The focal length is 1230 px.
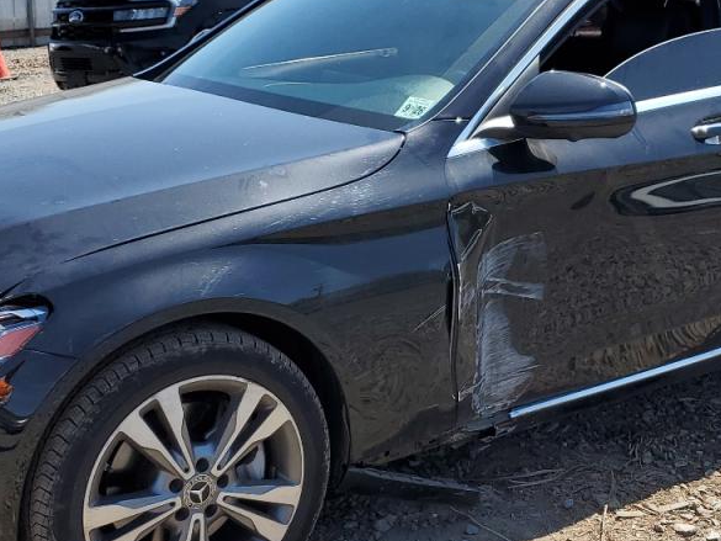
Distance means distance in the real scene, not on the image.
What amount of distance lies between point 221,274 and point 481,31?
1.24 metres

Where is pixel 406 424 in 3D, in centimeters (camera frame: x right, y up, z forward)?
(13, -42, 337)

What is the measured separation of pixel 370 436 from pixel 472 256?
0.56 meters

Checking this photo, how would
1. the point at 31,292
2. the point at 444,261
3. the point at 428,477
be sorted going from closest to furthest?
the point at 31,292
the point at 444,261
the point at 428,477

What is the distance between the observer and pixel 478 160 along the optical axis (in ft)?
11.1

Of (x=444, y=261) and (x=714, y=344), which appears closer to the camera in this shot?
(x=444, y=261)

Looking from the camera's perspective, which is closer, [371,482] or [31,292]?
[31,292]

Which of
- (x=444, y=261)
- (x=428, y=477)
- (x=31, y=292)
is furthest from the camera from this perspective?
(x=428, y=477)

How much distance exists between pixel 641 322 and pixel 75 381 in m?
1.84

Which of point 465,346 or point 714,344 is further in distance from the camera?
point 714,344

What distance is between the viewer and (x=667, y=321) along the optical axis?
388 centimetres

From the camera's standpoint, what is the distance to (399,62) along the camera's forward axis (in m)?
3.74

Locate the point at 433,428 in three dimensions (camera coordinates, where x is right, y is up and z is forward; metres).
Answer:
(0.20, -0.44, 3.44)

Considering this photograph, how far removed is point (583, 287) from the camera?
143 inches

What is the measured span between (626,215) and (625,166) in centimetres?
14

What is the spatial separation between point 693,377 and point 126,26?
766 centimetres

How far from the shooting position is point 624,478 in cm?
403

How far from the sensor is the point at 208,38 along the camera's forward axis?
454cm

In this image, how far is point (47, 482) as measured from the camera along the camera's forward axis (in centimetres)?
279

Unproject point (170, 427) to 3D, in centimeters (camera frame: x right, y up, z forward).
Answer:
(-45, -37, 294)

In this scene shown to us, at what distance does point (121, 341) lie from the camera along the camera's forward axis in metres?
2.81

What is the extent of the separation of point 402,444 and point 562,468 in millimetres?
913

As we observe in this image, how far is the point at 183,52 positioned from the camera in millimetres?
4579
